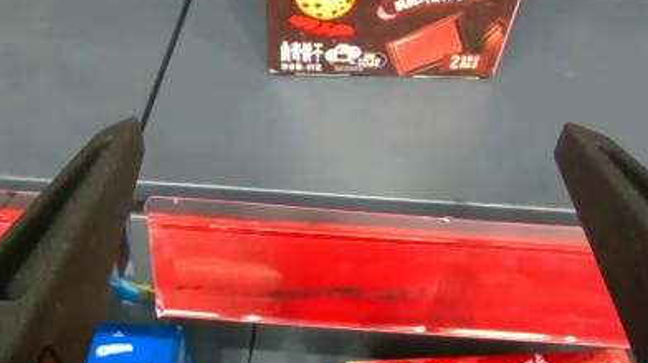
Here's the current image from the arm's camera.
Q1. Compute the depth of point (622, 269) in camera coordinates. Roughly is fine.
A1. I'd say 4 in.

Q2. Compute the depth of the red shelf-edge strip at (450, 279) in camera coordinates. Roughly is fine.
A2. I'd say 8 in.

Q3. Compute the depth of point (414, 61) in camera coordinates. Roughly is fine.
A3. I'd say 8 in.

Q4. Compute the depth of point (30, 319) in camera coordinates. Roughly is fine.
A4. I'd say 3 in.

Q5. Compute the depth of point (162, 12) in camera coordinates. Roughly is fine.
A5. I'd say 10 in.

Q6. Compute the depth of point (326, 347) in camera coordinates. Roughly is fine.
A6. I'd say 24 in.

